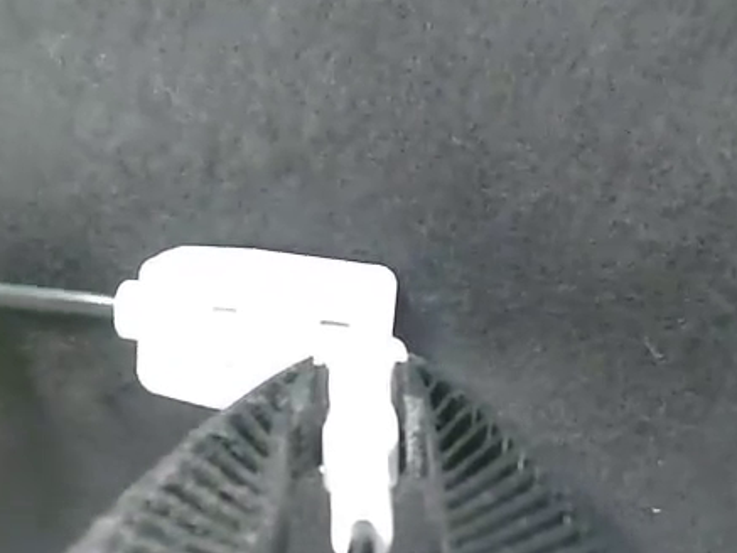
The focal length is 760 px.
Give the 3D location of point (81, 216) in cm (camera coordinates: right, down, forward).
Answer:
(-6.2, -1.3, 17.0)

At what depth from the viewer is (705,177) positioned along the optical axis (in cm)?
14.3

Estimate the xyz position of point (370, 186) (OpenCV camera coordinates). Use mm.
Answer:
(0, -18, 156)

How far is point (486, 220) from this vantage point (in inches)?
6.04

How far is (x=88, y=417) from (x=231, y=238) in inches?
2.24

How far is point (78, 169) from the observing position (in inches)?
6.59

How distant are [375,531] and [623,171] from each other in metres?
0.083

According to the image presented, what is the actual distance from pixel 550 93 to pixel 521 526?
3.40 inches

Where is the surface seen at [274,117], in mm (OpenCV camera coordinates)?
(-19, -32, 157)

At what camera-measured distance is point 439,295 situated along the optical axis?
0.522 feet

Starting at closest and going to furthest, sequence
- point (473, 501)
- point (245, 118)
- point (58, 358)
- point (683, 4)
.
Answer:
point (473, 501) → point (683, 4) → point (245, 118) → point (58, 358)

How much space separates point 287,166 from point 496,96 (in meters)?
0.045

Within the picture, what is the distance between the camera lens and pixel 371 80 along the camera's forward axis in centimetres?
15.1

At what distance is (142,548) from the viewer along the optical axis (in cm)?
8.9

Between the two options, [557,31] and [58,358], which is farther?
[58,358]

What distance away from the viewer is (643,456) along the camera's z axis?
15.9 cm

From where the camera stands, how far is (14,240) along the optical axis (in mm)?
174

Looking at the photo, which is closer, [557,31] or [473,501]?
[473,501]

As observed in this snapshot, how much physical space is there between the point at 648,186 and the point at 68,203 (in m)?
0.121

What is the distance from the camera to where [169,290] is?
0.488ft

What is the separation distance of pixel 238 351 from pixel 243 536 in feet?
0.201

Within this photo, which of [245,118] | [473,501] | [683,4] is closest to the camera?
[473,501]

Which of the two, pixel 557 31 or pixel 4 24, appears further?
pixel 4 24
